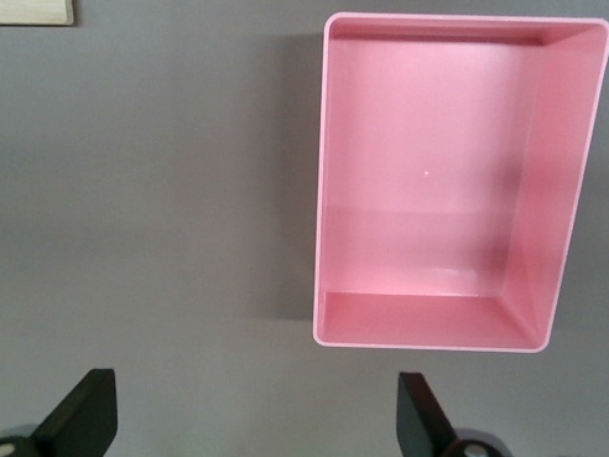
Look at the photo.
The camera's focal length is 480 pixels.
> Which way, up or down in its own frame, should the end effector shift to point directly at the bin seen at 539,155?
up
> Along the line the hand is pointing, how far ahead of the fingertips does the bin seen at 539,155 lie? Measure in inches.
13.6 in
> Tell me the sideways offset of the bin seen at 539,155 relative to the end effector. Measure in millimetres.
271 mm right
